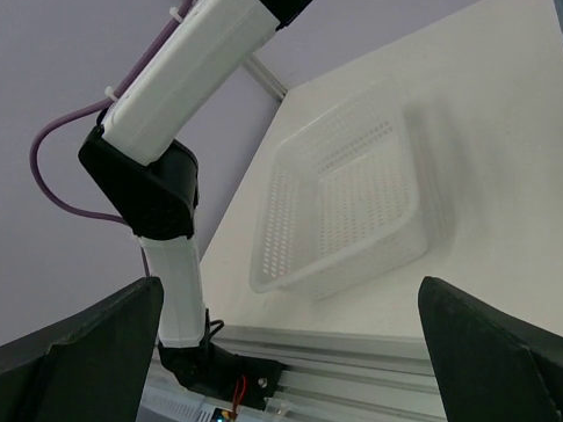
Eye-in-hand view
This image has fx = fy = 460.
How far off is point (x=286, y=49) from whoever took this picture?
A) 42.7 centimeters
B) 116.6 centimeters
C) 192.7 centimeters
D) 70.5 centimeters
B) 116.6 centimeters
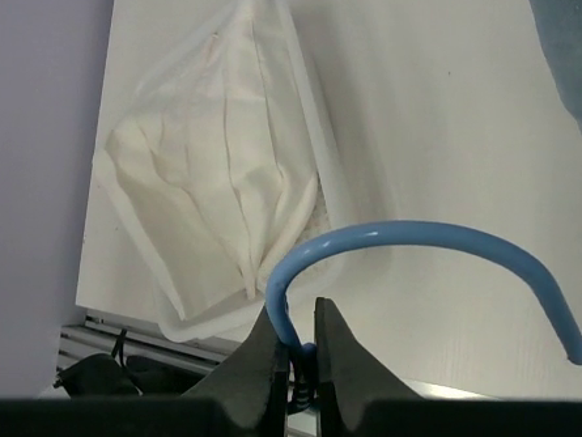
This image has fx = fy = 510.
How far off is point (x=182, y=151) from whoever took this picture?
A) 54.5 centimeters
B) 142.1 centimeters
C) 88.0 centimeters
A) 54.5 centimeters
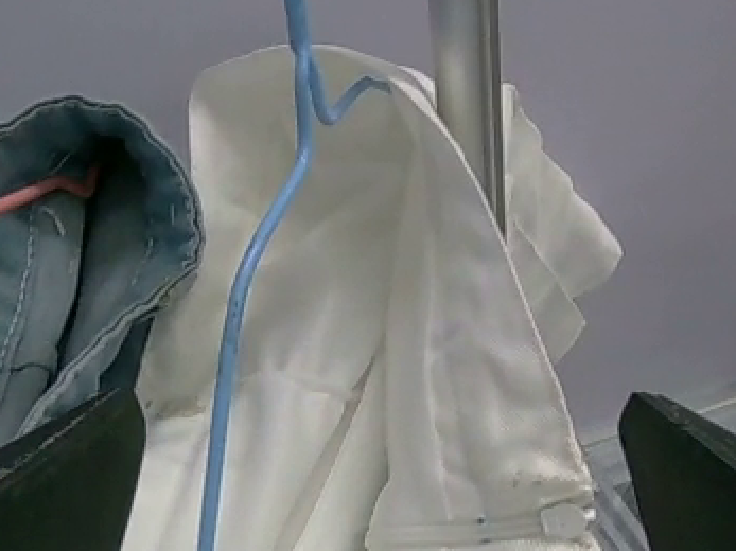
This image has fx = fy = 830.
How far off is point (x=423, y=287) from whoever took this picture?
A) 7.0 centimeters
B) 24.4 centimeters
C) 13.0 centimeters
B) 24.4 centimeters
